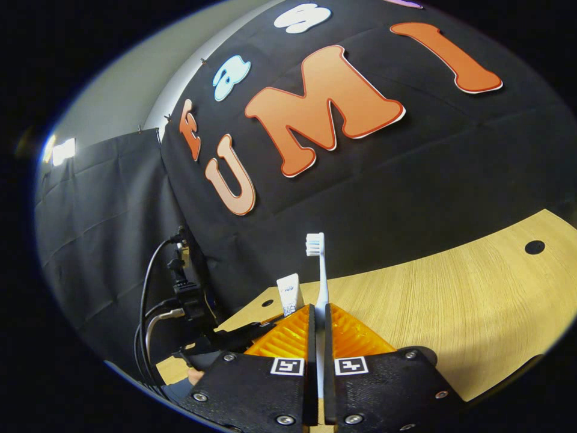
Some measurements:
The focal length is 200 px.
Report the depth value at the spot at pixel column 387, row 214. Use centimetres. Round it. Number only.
42
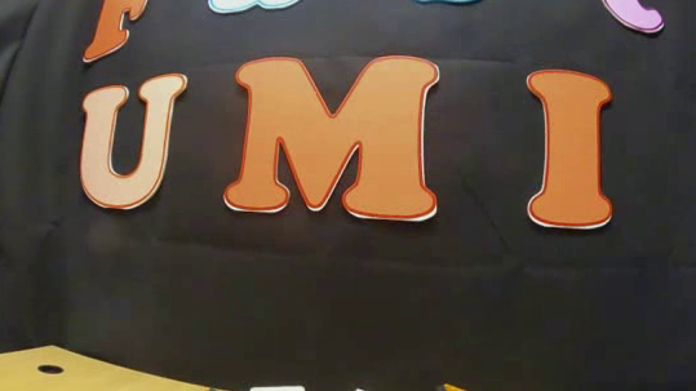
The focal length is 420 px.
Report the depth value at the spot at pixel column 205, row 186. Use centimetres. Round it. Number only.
73
